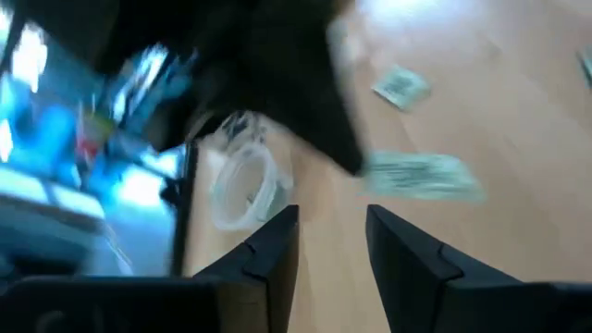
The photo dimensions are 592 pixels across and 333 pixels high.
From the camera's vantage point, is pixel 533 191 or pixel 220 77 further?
pixel 533 191

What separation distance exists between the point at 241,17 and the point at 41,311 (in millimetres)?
118

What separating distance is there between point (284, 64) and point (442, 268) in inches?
3.85

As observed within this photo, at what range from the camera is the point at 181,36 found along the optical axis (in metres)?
0.132

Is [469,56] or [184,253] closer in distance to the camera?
[469,56]

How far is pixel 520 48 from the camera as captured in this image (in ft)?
0.763

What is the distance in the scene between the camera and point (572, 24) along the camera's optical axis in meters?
0.213

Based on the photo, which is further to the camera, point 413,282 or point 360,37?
point 360,37

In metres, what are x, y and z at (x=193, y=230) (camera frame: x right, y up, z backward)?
(-0.172, -0.101, -0.491)

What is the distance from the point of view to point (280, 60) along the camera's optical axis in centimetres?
12.5

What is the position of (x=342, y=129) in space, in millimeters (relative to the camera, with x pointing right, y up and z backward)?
(20, 18, -137)

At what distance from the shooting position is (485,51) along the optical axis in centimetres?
25.3

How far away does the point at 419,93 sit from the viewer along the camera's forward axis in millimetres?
283

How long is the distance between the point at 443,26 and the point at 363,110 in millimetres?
112

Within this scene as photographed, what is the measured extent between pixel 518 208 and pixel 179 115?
217 mm

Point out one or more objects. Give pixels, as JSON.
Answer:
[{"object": "sachet", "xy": [421, 176]}]

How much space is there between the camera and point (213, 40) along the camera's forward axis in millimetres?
128

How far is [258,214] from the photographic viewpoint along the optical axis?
0.318 meters
